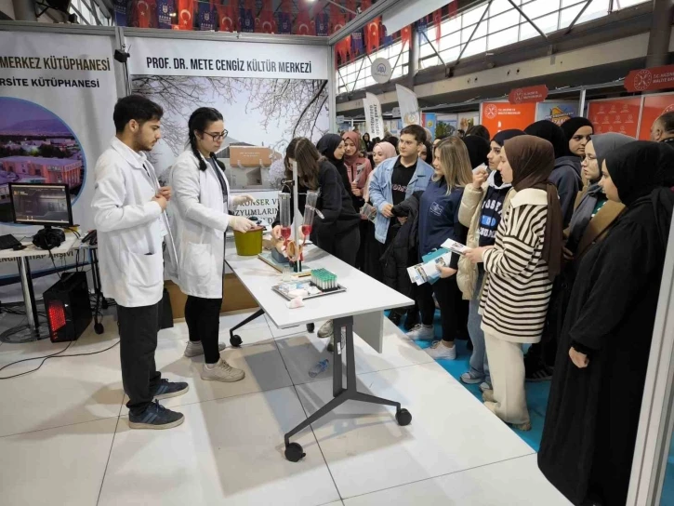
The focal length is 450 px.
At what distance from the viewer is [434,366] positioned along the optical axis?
9.59 ft

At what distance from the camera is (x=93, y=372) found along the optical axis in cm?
288

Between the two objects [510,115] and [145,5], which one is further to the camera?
[145,5]

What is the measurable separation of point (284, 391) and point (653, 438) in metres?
1.88

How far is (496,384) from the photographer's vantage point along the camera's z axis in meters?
2.38

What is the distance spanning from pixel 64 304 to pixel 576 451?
128 inches

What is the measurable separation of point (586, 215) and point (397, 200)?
151 centimetres

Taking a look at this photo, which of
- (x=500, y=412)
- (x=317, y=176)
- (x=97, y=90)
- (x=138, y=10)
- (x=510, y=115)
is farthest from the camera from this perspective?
(x=138, y=10)

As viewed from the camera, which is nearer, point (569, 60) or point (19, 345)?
point (19, 345)

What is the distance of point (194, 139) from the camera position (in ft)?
7.69

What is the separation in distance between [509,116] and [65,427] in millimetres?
5962

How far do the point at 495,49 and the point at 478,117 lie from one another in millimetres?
3080

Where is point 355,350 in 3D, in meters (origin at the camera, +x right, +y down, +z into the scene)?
(0.13, 0.68, 3.16)

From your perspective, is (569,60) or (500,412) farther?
(569,60)

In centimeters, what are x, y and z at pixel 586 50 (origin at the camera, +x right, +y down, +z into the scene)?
(394, -320, 714)

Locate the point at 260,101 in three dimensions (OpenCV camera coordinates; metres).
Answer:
(-0.67, -1.32, 3.95)

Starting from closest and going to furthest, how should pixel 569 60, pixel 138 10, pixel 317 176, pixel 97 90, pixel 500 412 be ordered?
pixel 500 412 → pixel 317 176 → pixel 97 90 → pixel 569 60 → pixel 138 10

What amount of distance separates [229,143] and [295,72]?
87cm

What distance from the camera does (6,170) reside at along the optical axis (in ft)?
11.9

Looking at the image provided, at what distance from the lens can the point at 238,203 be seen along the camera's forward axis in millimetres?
2814

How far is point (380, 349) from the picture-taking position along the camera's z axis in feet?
7.92

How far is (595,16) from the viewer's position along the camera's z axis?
7.01 metres

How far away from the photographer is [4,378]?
2820mm
